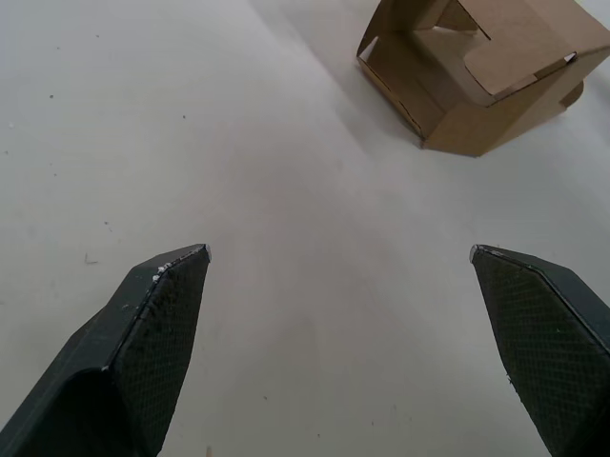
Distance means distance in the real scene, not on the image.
pixel (473, 51) to pixel (62, 268) straight line	7 inches
measured depth of pixel (51, 278)	5 inches
pixel (581, 61) depth (from camera)	7 inches
greater camera distance (pixel (448, 139), pixel (62, 268))	pixel (448, 139)
estimated depth of pixel (473, 51)	6 inches
pixel (448, 139) distance from pixel (51, 278)	7 inches
pixel (545, 18) depth	6 inches
